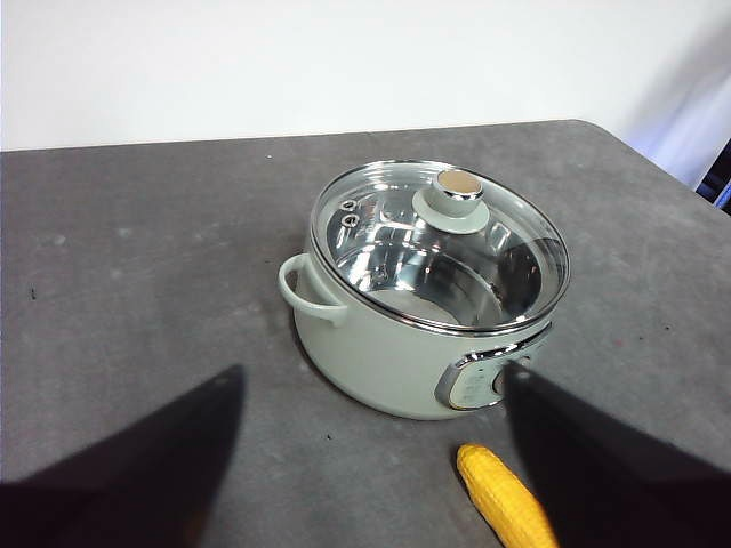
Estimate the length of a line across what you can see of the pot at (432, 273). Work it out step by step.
Actual span ≈ 22.0 cm
Edge pixels: (310, 227), (538, 351)
Apparent span = √((538 - 310)² + (351 - 227)²) = 260 px
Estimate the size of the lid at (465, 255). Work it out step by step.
Actual span ≈ 23.2 cm
Edge pixels: (315, 205), (564, 288)
Apparent span = √((564 - 315)² + (288 - 205)²) = 262 px
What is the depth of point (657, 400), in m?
0.567
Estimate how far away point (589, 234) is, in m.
0.801
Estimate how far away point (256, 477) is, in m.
0.421
